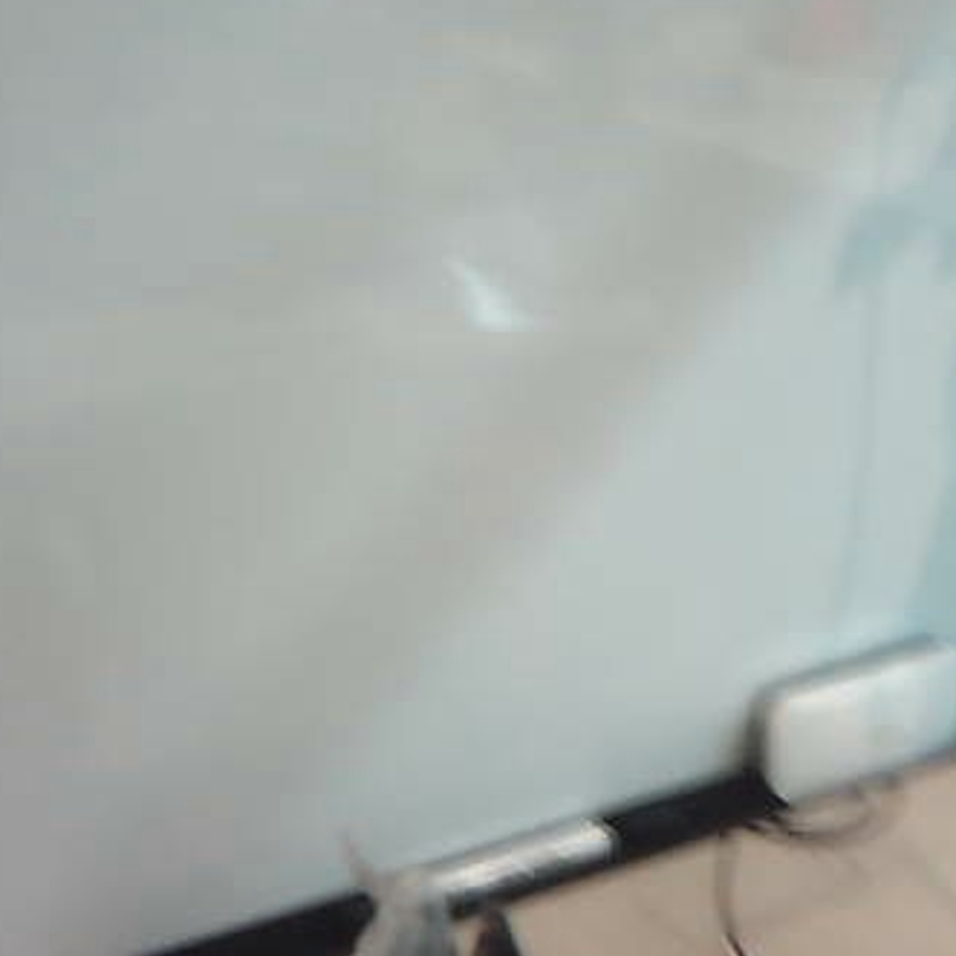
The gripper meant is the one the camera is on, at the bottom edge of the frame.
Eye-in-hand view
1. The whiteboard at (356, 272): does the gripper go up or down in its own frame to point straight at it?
down
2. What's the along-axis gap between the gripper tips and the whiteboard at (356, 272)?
about 412 millimetres
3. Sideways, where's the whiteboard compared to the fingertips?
left: 83 millimetres
